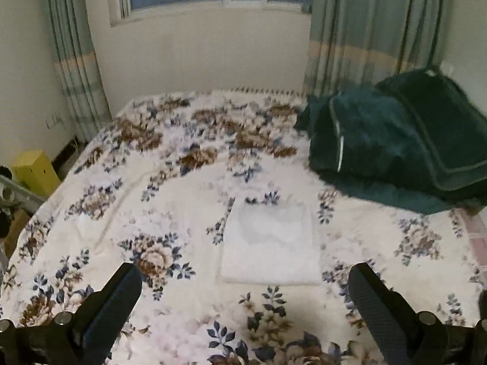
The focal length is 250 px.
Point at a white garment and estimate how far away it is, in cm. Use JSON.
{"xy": [270, 242], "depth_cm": 53.2}
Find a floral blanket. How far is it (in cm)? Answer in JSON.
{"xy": [211, 361], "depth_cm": 38.1}
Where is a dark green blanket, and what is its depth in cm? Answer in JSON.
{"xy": [409, 144], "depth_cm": 61.9}
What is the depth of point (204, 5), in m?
1.108
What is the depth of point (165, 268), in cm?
52.6
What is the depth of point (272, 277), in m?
0.501
